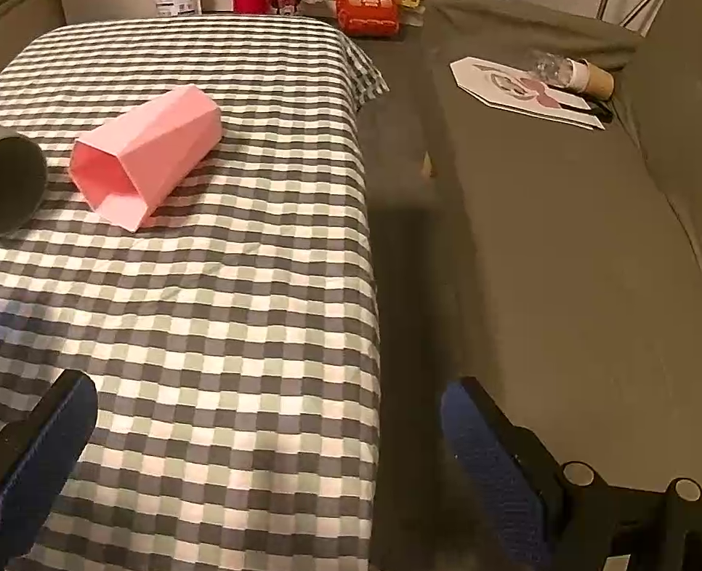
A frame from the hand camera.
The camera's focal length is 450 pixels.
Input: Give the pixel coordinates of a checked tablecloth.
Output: (214, 315)
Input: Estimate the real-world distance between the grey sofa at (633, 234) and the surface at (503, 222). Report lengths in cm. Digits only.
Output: 26.7
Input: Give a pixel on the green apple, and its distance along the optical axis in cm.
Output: Green apple not visible
